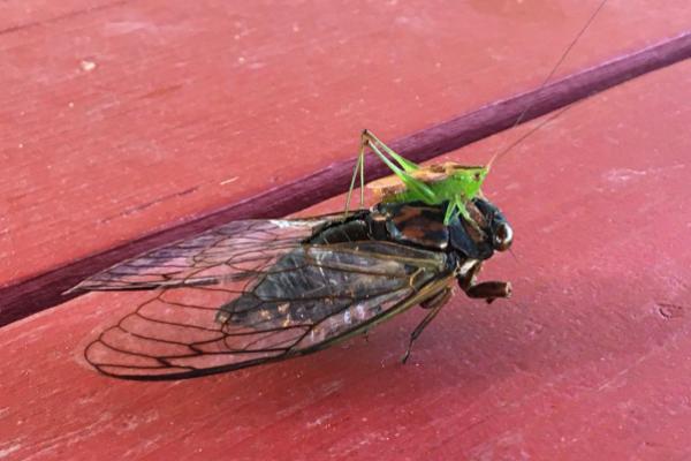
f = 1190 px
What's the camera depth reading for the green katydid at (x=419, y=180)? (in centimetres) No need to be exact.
14 cm
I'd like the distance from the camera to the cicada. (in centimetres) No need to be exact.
13 cm
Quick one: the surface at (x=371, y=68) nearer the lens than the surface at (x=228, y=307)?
No
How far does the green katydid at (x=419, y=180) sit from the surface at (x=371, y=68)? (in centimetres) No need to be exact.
4 cm
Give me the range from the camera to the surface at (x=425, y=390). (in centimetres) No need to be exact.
13 cm
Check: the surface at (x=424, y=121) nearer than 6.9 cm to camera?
No
